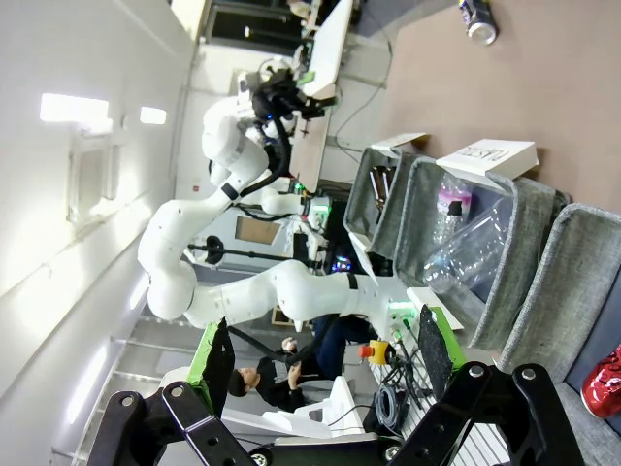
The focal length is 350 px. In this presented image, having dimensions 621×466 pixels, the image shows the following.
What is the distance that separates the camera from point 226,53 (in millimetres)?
4892

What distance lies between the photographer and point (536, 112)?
0.41 metres

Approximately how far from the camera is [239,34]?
15.784ft

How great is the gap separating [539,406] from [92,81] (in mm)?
3221

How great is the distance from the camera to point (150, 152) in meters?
4.11

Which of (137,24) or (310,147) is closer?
(310,147)

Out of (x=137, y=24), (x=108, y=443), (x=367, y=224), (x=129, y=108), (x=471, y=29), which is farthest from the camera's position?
(x=129, y=108)

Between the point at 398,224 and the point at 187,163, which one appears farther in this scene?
the point at 187,163

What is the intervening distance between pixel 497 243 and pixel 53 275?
2992 millimetres

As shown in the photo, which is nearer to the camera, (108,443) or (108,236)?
(108,443)

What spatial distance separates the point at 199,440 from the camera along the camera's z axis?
77mm

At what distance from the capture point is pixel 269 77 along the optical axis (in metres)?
0.74

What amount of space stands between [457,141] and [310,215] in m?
1.52

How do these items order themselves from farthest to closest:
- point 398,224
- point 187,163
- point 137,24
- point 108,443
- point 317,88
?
point 187,163 → point 137,24 → point 317,88 → point 398,224 → point 108,443

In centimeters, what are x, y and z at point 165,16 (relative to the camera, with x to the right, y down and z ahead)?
(-172.7, -265.6, 336.2)

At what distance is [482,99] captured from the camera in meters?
0.54

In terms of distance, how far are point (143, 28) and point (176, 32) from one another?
1.10 metres

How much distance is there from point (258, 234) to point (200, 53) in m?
3.61

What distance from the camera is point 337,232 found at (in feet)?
6.57

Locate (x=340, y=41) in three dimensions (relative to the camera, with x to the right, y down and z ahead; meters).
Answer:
(0.161, -1.091, 1.734)

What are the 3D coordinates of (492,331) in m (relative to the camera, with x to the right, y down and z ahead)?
(0.220, 0.111, 0.380)

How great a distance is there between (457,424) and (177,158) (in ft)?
19.15

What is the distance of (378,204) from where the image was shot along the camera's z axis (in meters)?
0.89
